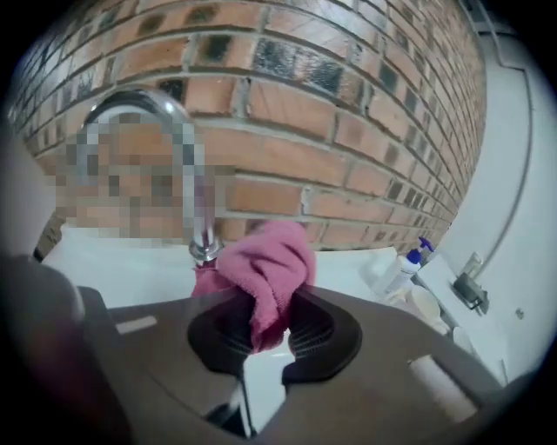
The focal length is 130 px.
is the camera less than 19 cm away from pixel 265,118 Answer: yep
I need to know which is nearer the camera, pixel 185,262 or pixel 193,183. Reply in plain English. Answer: That's pixel 193,183.
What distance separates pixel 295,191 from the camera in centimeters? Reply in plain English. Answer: 19.4 cm from the camera.
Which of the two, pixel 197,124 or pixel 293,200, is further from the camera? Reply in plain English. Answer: Pixel 293,200, I'd say.
